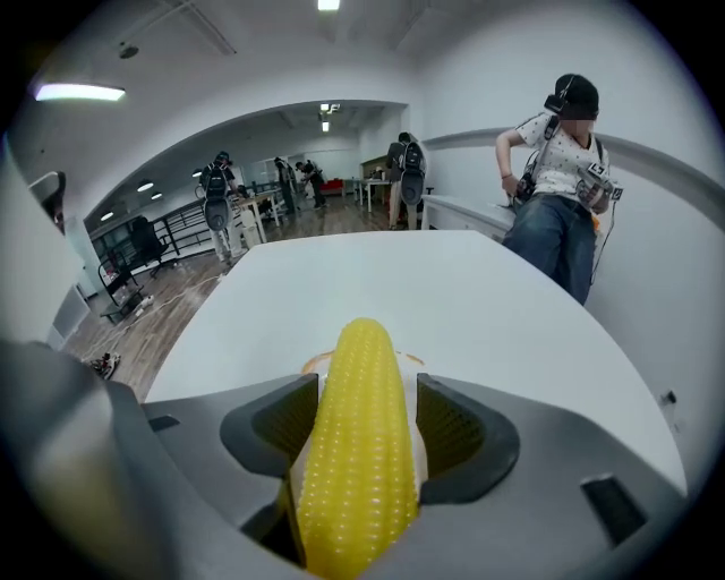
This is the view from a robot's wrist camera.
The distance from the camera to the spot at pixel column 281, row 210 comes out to four thousand two hundred twenty-six millimetres.
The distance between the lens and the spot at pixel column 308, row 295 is two hundred twenty-eight millimetres.
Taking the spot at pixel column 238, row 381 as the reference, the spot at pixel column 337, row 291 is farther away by one hundred two millimetres.
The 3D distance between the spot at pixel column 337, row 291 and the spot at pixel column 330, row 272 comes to fifty-four millimetres.
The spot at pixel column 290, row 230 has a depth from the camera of three thousand one hundred twelve millimetres.
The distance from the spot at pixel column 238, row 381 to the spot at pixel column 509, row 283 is three hundred eighty millimetres.
